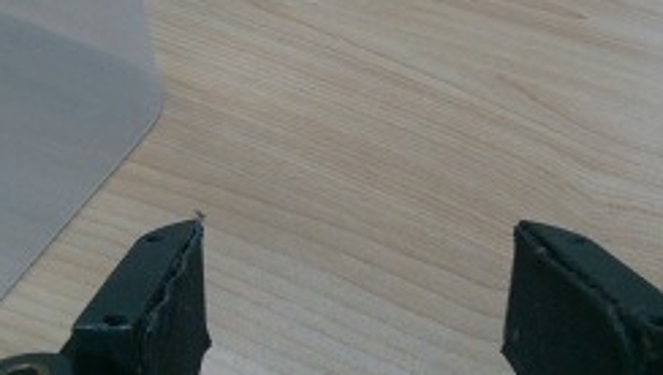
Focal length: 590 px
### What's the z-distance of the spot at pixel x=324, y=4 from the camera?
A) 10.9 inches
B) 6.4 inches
A) 10.9 inches

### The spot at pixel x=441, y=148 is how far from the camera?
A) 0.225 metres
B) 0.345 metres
A) 0.225 metres

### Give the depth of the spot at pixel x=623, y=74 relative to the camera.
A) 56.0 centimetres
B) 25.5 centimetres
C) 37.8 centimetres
B) 25.5 centimetres

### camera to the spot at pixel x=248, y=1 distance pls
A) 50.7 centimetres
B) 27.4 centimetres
B) 27.4 centimetres

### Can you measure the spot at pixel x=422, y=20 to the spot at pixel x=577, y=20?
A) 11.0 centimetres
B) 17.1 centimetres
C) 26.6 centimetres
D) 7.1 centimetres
D) 7.1 centimetres

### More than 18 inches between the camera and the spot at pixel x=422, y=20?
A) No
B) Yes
A) No

